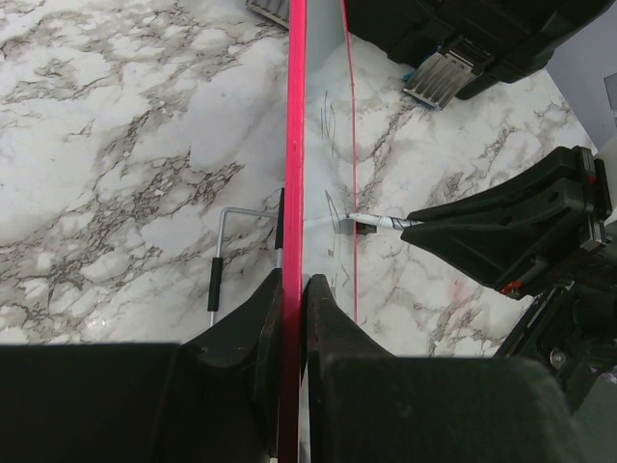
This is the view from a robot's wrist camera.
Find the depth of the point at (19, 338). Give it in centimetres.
About 31 centimetres
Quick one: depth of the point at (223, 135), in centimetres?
About 40 centimetres
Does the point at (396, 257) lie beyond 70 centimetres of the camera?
No
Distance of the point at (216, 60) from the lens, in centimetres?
About 41 centimetres
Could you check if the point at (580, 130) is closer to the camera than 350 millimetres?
No
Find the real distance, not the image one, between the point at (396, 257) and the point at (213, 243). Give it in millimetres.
About 217 millimetres
